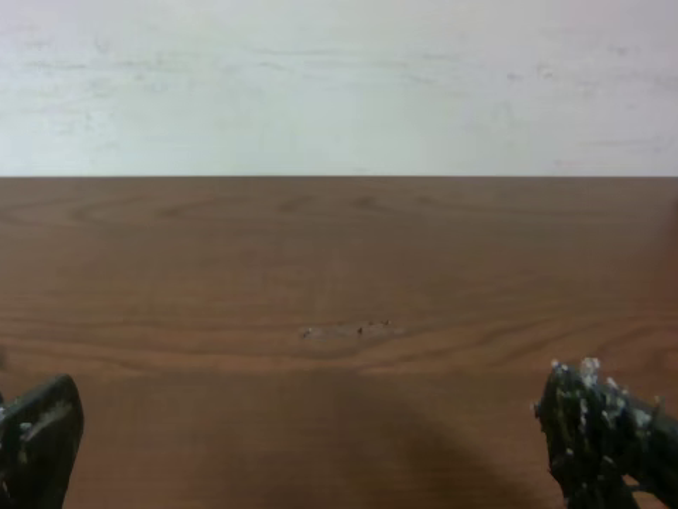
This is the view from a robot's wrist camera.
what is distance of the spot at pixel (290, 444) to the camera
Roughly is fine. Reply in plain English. The camera is separated from the spot at pixel (290, 444) by 271 millimetres.
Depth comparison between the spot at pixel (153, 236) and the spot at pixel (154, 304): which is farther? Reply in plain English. Of the spot at pixel (153, 236) and the spot at pixel (154, 304), the more distant from the viewpoint is the spot at pixel (153, 236).
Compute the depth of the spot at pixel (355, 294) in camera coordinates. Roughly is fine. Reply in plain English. From the lens, the spot at pixel (355, 294) is about 401 millimetres away.
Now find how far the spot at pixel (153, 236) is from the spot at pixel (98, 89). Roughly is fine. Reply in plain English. The real-world distance between the spot at pixel (98, 89) and the spot at pixel (153, 236) is approximately 220 millimetres.
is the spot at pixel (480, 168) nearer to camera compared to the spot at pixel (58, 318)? No
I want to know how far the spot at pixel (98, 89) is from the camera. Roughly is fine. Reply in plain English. From the look of it, the spot at pixel (98, 89) is 531 millimetres from the camera.
